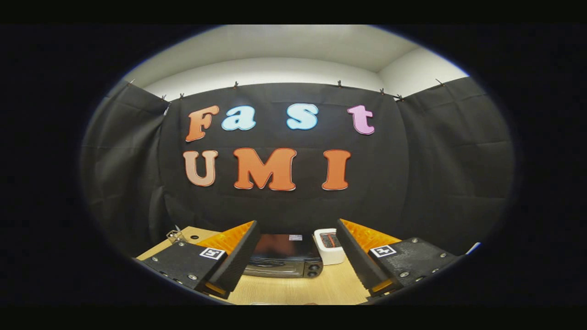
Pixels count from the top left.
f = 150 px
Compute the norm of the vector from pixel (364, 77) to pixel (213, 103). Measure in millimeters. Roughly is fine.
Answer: 2147 mm
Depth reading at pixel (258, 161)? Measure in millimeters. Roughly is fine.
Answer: 914 mm
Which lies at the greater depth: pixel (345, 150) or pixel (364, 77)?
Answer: pixel (364, 77)
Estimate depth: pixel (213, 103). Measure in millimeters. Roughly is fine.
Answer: 933 mm
